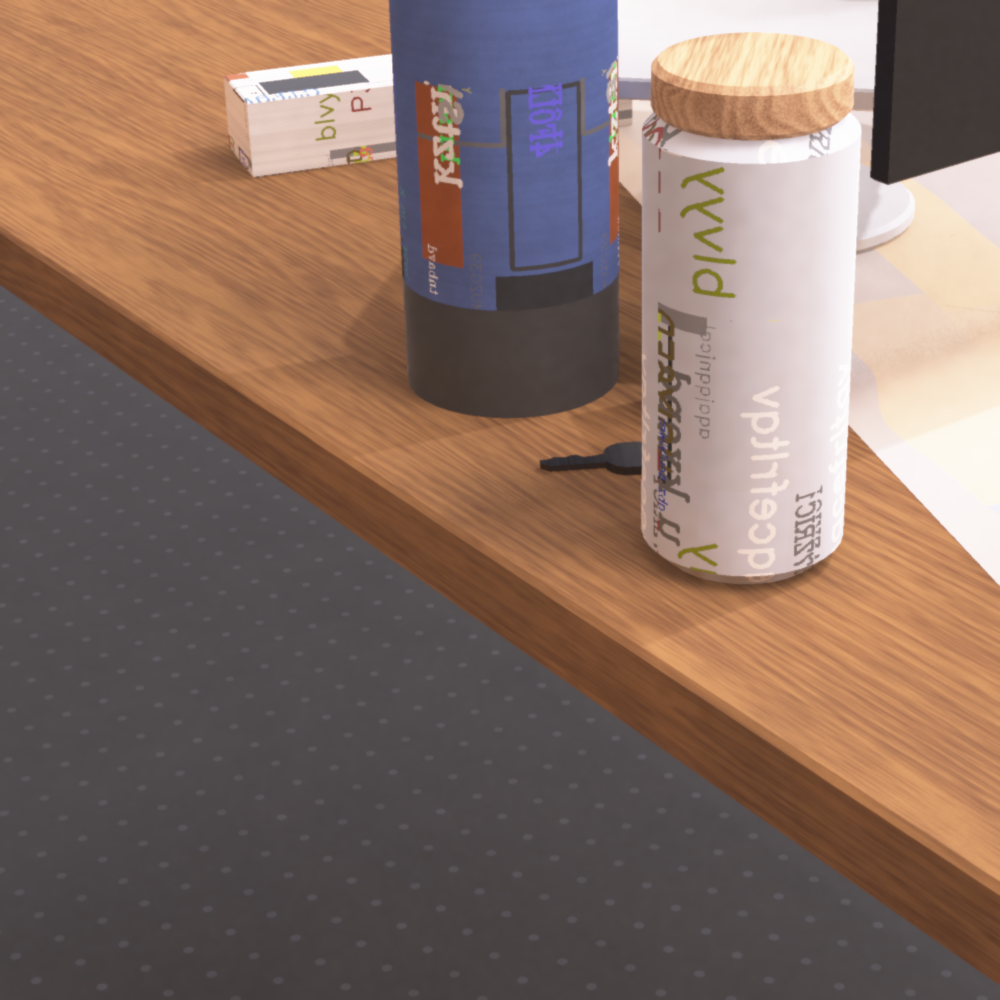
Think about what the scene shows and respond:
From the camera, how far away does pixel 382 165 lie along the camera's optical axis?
3.432 feet

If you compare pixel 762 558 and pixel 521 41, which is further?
pixel 521 41

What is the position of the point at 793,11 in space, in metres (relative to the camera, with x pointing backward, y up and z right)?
(-0.889, 0.186, 0.112)

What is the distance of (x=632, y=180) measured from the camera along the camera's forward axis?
1018 mm

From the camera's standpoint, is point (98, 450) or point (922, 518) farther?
point (98, 450)

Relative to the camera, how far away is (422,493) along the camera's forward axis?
0.756 metres

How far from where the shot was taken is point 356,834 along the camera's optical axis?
64.41 inches

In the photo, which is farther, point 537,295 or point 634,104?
point 634,104

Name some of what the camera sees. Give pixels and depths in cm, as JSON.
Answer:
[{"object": "jar", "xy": [747, 303], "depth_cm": 65.0}]

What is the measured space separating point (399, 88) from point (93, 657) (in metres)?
1.153

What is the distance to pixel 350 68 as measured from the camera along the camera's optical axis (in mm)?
1059

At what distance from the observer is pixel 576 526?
73.3cm

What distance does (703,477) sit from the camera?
2.226 feet

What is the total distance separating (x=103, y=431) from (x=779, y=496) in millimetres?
1627

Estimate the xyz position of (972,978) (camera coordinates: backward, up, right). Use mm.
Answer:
(-1478, -302, 299)

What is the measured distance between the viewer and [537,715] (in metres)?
1.767

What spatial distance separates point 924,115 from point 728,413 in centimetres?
12.6

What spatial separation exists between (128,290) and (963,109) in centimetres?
35.0
